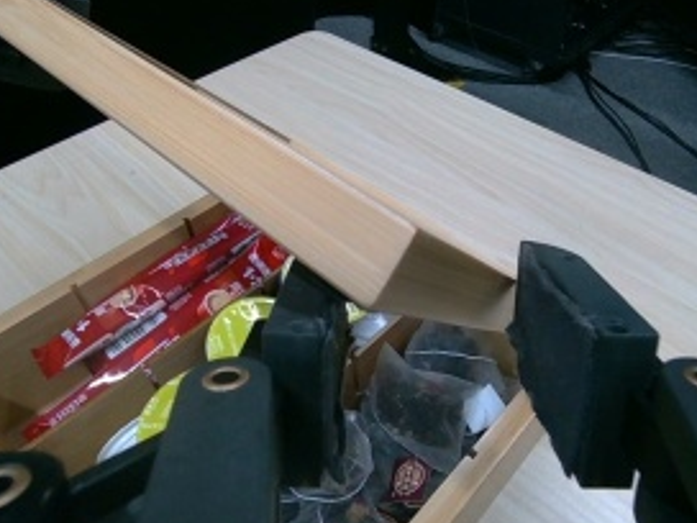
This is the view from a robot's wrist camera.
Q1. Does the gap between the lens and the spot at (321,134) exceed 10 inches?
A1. Yes.

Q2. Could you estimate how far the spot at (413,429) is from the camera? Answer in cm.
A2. 24.8 centimeters.

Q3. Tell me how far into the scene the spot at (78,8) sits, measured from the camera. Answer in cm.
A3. 24.7 centimeters.

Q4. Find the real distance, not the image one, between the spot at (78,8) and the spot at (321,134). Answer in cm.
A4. 28.4 centimeters.

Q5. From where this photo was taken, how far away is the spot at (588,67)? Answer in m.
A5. 1.760 meters.

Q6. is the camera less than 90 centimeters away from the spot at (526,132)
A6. Yes.

